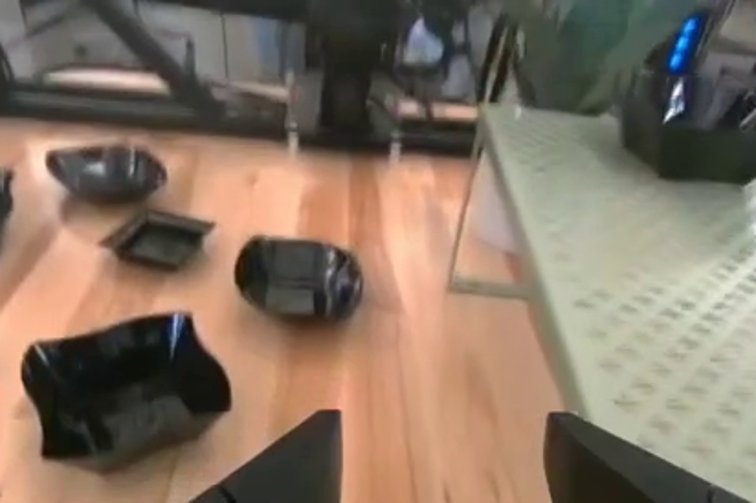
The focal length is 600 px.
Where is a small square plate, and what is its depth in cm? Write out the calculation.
Pixel: (156, 241)
Edge pixels: (115, 230), (198, 248)
Size in pixels = √((198 − 115)² + (248 − 230)²) = 85 px
True size ≈ 6.4 cm
Depth = focal length × true size / size in pixels = 600 × 6.4 / 85 = 45.2 cm
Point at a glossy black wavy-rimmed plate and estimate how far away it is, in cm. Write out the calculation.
Pixel: (300, 276)
Edge pixels: (235, 274), (363, 283)
Size in pixels = √((363 − 235)² + (283 − 274)²) = 128 px
True size ≈ 8.7 cm
Depth = focal length × true size / size in pixels = 600 × 8.7 / 128 = 40.8 cm
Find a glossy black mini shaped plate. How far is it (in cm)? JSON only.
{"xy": [127, 388], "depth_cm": 32.2}
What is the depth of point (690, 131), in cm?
29.3
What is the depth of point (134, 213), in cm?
49.0
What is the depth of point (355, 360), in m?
0.38
